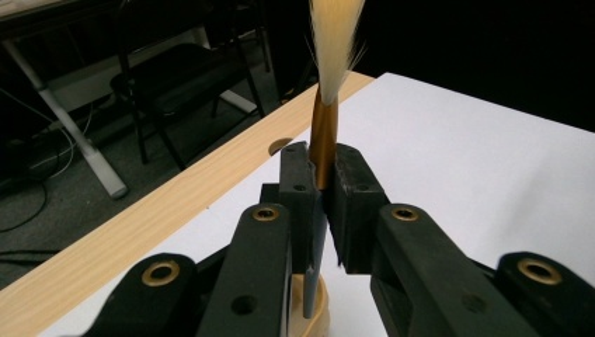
Say which is nearer to the lens: the brush or the spot at pixel [468, 159]. Tell me briefly. -> The closer one is the brush.
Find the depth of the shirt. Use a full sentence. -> I'd need a view that shows the shirt, and this one doesn't.
